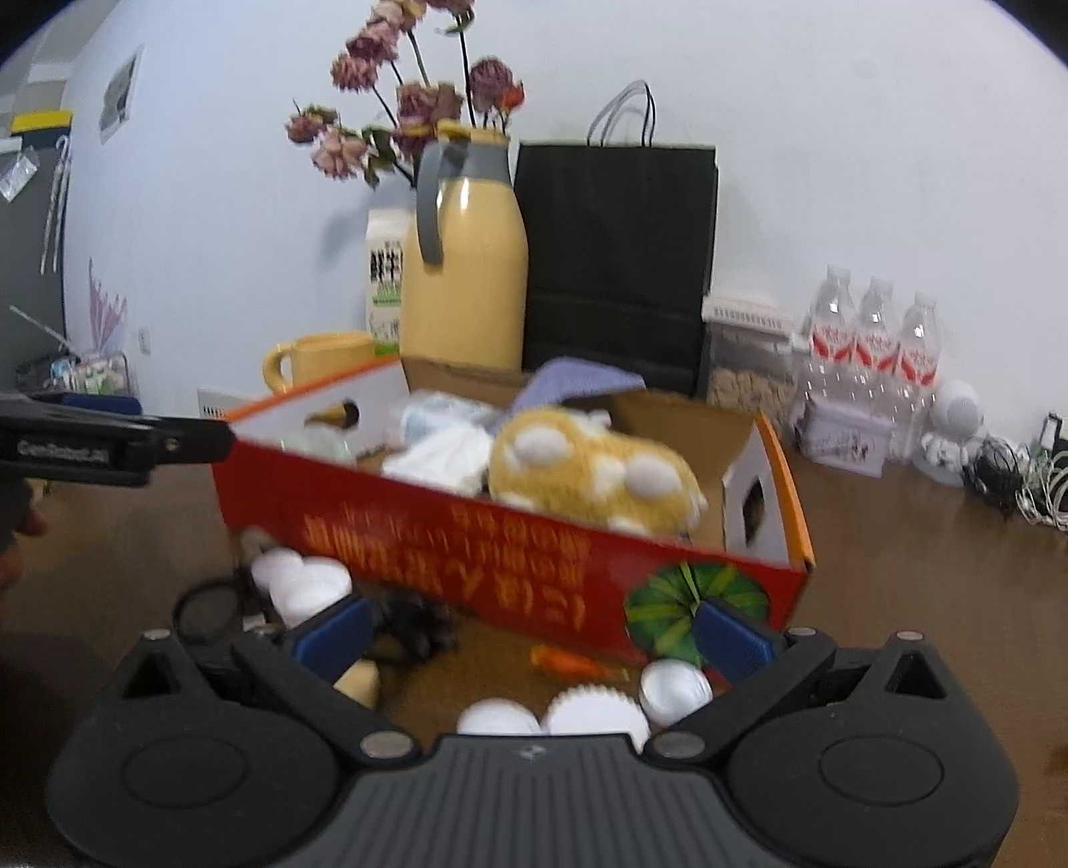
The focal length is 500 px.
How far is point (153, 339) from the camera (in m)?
1.169
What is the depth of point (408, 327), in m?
0.498
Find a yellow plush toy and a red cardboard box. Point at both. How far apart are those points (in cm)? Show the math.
Yellow plush toy: pixel (554, 462), depth ~ 21.7 cm
Red cardboard box: pixel (543, 577), depth ~ 20.5 cm
Difference in the image plane ~ 4.8 cm
Depth difference = 21.7 - 20.5 = 1.2 cm
Distance = sqrt(difference in the image plane**2 + depth difference**2) = sqrt(4.8**2 + 1.2**2) = 4.9 cm
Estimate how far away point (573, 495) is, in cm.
21.8
